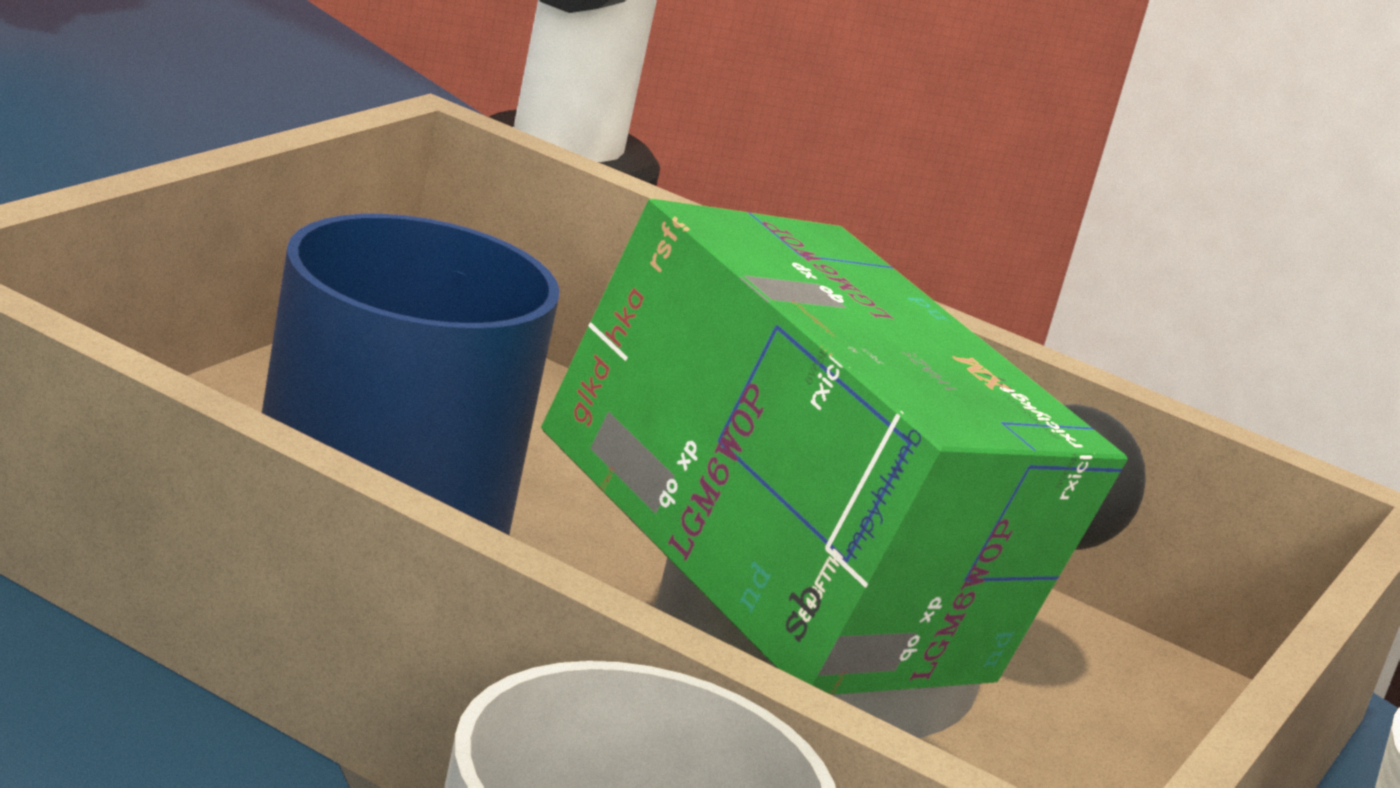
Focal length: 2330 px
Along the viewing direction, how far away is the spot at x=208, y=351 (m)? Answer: About 0.76m.
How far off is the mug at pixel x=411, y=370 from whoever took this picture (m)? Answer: Depth: 0.62m.
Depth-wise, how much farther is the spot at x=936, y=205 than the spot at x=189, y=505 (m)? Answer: Something like 2.44m.
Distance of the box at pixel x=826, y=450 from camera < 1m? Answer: Yes.
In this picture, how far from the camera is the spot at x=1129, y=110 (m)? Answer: I'd say 2.81m.
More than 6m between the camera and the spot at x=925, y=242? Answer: No.
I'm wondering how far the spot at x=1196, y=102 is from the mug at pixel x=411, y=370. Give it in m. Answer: Close to 2.24m.
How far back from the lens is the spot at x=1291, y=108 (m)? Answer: It's 2.64m away.
